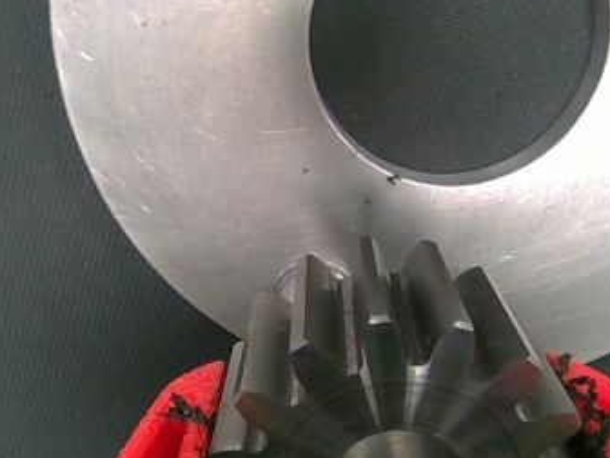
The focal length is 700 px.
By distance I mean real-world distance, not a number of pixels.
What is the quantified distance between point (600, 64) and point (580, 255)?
3.5cm

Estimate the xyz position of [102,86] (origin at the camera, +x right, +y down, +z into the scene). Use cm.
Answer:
(-3.4, -2.4, 11.9)

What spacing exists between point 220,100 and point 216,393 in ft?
0.172

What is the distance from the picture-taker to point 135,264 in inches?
5.45

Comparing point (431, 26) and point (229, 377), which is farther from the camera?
point (431, 26)

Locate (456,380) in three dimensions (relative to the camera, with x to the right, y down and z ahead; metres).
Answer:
(0.016, 0.016, 0.075)

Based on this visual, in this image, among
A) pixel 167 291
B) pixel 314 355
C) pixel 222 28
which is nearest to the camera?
pixel 314 355

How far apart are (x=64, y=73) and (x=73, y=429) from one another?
0.258ft

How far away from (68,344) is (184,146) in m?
0.053

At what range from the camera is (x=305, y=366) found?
0.249 ft

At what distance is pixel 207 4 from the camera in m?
0.113

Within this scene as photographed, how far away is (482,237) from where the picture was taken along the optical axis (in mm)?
128

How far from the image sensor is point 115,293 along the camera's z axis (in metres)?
0.141

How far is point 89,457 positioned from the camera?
156mm

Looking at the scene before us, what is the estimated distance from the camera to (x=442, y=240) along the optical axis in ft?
0.420

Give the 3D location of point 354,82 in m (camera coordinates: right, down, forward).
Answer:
(0.009, -0.026, 0.123)

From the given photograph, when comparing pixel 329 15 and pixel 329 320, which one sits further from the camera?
pixel 329 15

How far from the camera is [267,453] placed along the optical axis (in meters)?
0.079

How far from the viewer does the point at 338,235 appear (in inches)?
5.03

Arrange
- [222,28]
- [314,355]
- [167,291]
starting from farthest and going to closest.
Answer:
[167,291]
[222,28]
[314,355]

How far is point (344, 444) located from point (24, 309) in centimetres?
8.9

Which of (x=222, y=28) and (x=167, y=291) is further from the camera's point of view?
(x=167, y=291)

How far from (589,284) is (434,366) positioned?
6.8cm
